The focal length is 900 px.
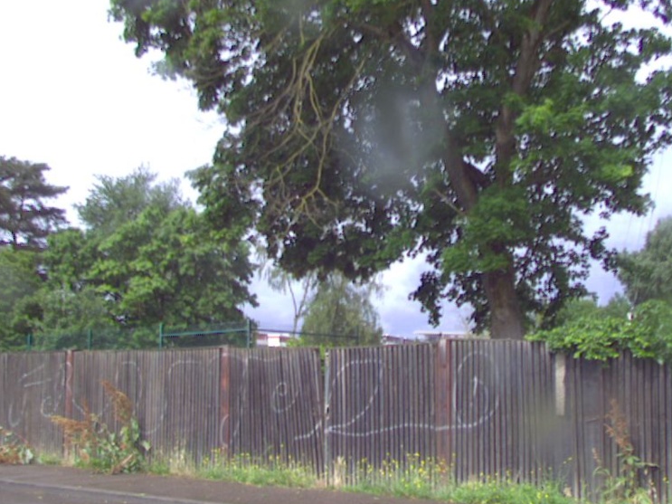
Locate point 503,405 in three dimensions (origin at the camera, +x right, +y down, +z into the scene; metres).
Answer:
(2.14, 1.91, 11.45)

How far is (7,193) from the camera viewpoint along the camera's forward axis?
78.5 metres

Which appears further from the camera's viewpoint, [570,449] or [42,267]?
[42,267]

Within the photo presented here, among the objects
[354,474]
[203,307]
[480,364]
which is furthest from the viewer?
[203,307]

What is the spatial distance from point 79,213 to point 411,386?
230ft

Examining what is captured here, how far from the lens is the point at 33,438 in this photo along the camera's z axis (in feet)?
55.8

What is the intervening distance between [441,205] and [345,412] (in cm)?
1019

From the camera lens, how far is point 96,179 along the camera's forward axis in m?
78.1

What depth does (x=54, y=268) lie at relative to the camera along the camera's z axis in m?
73.2

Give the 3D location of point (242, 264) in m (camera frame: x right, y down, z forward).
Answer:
(-7.68, 1.09, 75.04)

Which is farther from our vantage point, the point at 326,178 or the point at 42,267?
the point at 42,267

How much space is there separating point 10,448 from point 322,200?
31.9 feet

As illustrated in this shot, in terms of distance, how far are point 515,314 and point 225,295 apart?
52157mm

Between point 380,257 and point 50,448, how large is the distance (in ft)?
28.7

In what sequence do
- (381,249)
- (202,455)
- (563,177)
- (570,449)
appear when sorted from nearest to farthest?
(570,449)
(202,455)
(381,249)
(563,177)

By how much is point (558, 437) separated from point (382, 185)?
10.3 metres

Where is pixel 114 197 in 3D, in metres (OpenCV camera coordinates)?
(-18.65, -4.34, 76.56)

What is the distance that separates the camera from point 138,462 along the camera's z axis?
48.0ft

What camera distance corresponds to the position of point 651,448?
33.9 ft

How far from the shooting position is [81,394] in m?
16.4

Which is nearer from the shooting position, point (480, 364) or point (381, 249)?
point (480, 364)

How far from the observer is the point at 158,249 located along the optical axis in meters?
70.6

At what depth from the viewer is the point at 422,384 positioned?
478 inches
